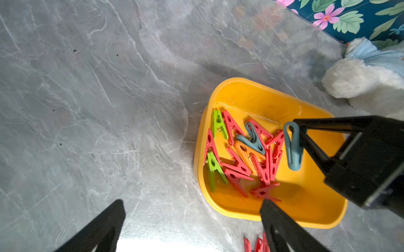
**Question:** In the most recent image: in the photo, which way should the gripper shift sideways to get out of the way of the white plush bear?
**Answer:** left

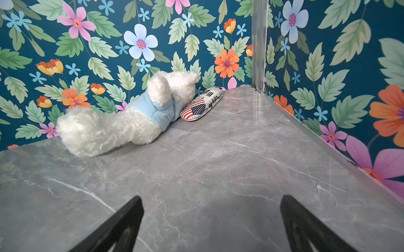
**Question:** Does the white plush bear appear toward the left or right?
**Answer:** left

